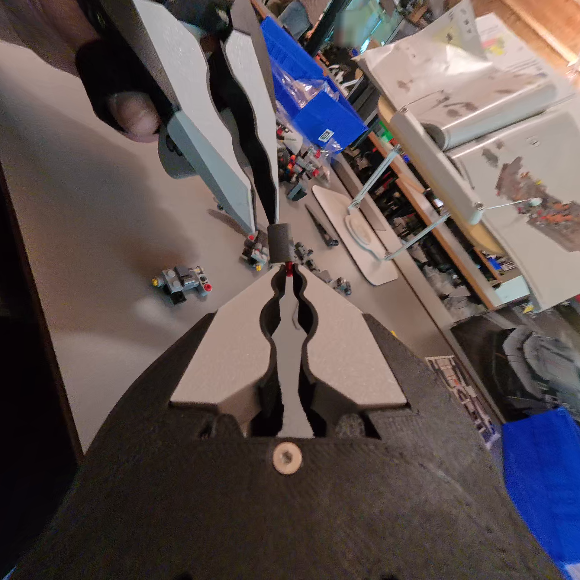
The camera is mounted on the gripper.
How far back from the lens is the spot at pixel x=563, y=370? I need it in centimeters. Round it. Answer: Roughly 46 centimeters.
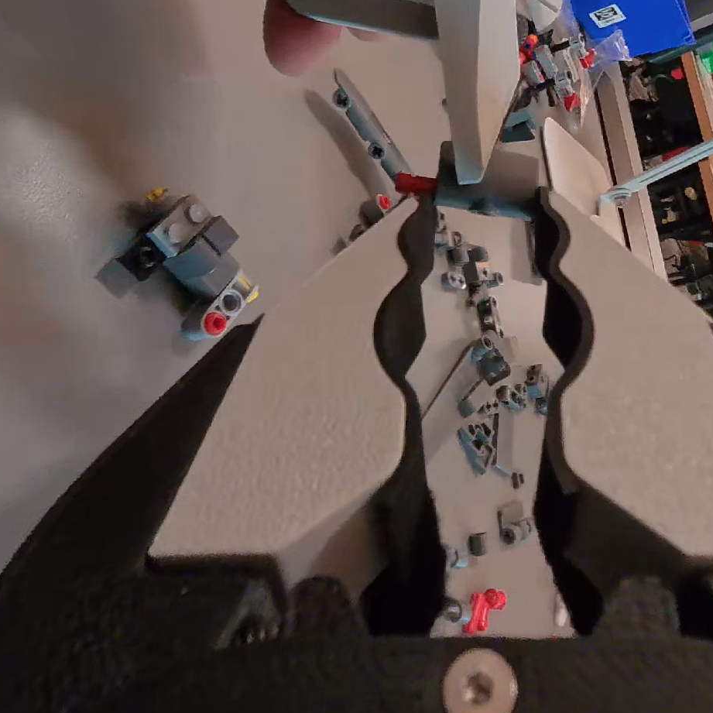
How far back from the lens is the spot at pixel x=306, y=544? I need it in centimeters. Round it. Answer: Roughly 7 centimeters.
